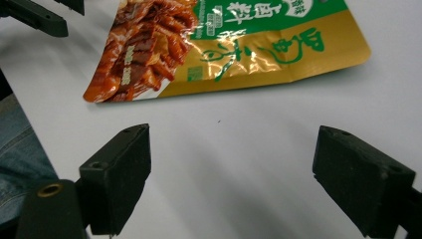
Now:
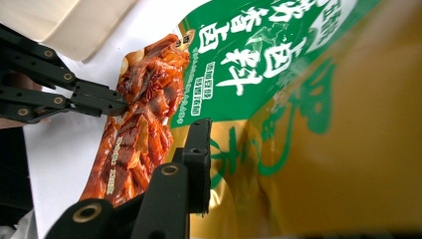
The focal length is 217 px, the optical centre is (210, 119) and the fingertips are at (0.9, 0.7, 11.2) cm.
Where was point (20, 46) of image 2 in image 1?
out of view
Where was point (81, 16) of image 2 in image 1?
out of view
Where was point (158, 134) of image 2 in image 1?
[178, 43]
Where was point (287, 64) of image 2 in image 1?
[269, 14]
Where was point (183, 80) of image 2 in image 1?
[194, 12]
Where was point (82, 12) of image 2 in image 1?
out of view
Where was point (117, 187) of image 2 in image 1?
[135, 79]
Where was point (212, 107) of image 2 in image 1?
[223, 31]
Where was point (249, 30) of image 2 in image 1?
out of view
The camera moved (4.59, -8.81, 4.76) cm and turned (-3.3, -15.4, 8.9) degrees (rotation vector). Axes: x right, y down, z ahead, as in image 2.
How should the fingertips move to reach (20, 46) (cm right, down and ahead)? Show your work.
Match in image 1: out of view, so can't triangulate
Estimated depth ≈ 16.6 cm
Right of the camera ≈ -14.7 cm
Down from the camera ≈ -5.6 cm
From the fingertips = (right, down, depth) - fingertips = (-14.7, -5.6, 16.6) - (0.9, 0.7, 11.2) = (-15.6, -6.3, 5.4) cm
Would the fingertips close on that exact spot? no
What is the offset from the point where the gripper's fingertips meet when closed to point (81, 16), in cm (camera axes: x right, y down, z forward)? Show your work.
Match in image 1: out of view, so can't triangulate
Estimated depth ≈ 25.2 cm
Right of the camera ≈ -15.2 cm
Down from the camera ≈ -12.1 cm
From the fingertips = (right, down, depth) - fingertips = (-15.2, -12.1, 25.2) - (0.9, 0.7, 11.2) = (-16.1, -12.8, 14.0) cm
Would the fingertips close on that exact spot? no
